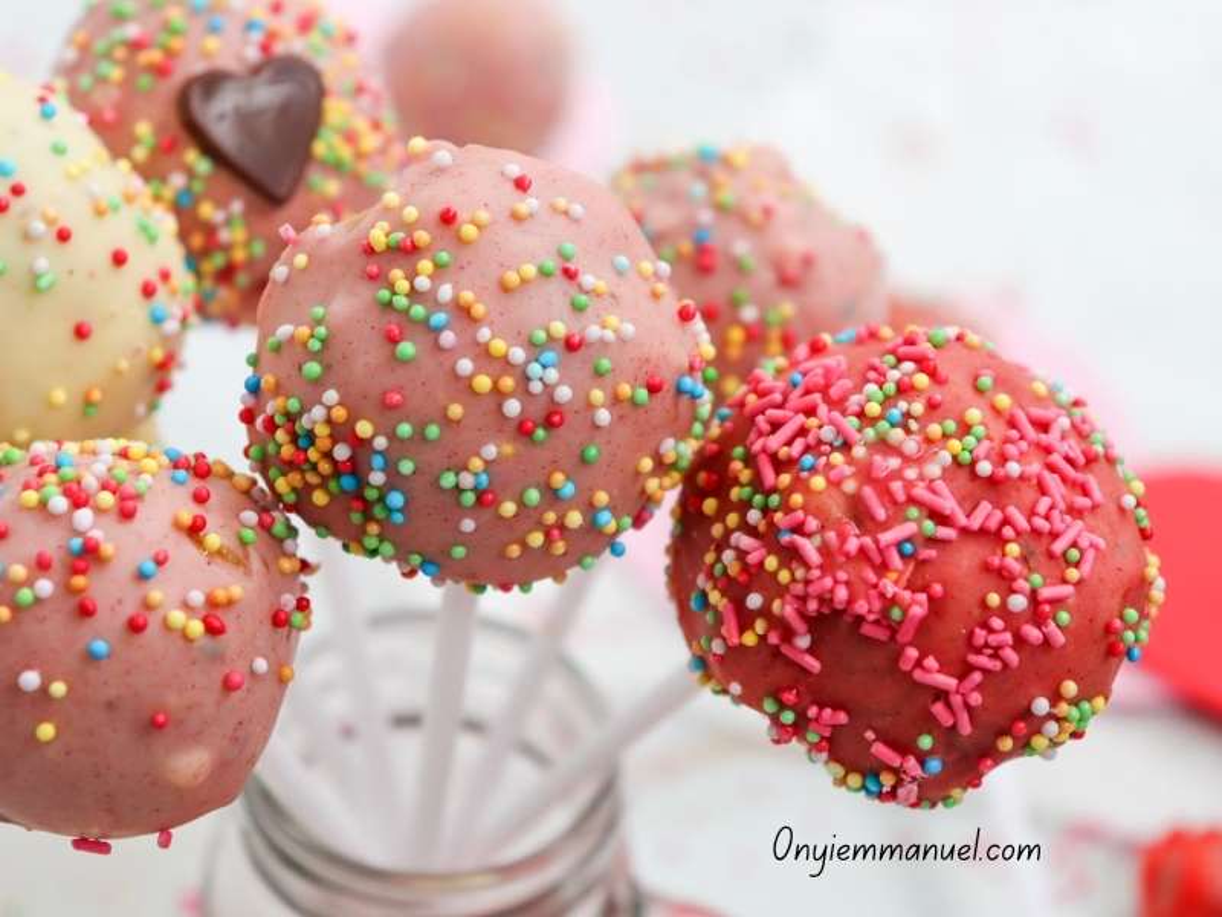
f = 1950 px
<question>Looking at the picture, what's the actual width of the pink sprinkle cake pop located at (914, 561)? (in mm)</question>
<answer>39 millimeters</answer>
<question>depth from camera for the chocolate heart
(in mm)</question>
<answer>190 millimeters</answer>
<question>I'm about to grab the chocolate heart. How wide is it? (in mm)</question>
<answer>14 millimeters</answer>
